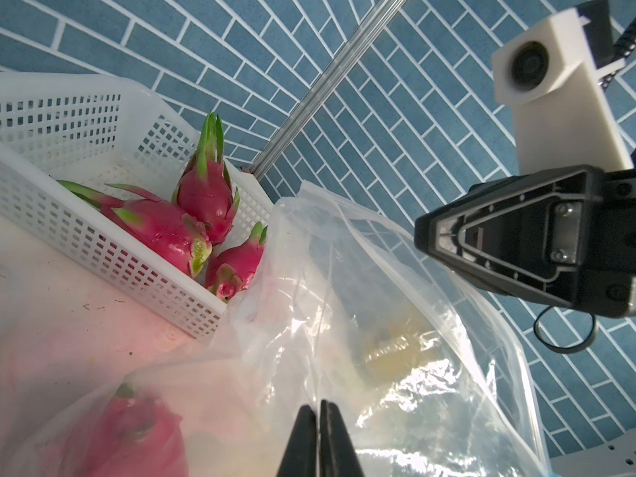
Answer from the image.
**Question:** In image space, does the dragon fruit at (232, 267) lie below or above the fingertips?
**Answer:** Above.

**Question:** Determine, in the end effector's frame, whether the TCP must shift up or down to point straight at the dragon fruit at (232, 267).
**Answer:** Down.

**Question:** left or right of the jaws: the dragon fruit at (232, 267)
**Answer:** Left.

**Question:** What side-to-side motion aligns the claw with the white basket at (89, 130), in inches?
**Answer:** Left 11.4 in.

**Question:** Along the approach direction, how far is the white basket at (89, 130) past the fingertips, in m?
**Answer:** 0.309 m.

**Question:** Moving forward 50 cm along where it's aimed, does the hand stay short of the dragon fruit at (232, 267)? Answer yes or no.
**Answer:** No.

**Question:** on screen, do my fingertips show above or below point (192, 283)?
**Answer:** Below.

